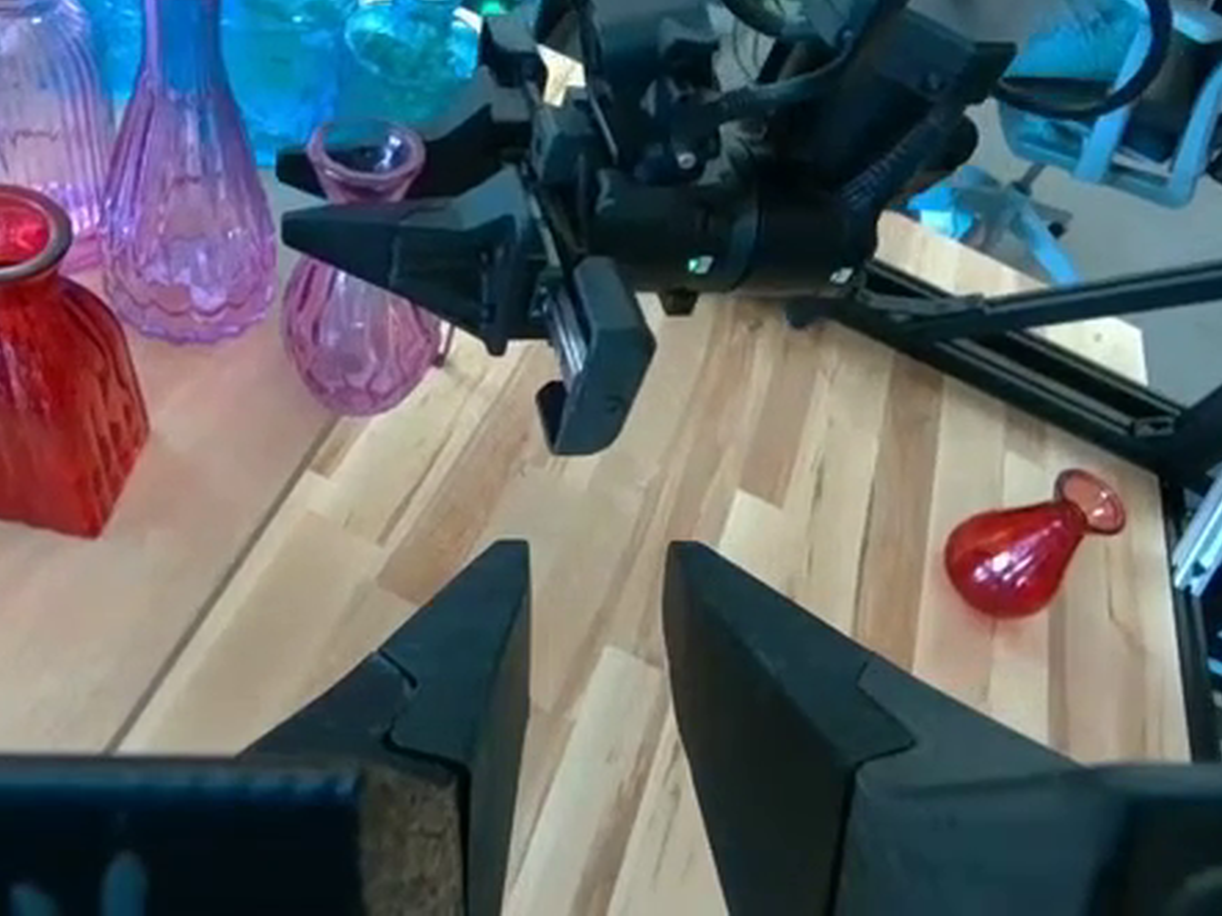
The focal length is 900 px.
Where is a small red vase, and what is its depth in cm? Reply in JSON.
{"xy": [1008, 547], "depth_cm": 53.9}
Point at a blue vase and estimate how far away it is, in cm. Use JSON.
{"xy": [406, 37], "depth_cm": 36.5}
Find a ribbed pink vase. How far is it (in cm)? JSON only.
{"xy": [365, 346], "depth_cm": 33.2}
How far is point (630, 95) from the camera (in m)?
0.265
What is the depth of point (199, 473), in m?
0.325
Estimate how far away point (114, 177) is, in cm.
31.6
